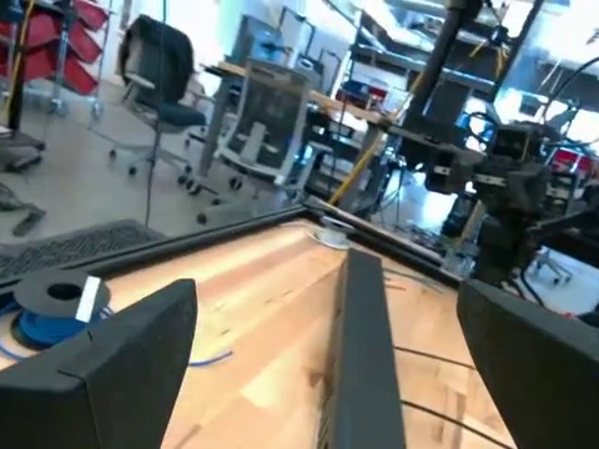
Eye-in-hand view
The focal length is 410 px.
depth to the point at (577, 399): 6.8 centimetres
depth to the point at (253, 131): 247.9 centimetres
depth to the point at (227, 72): 267.4 centimetres
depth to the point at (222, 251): 52.2 centimetres
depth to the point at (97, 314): 31.8 centimetres
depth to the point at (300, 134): 240.5 centimetres
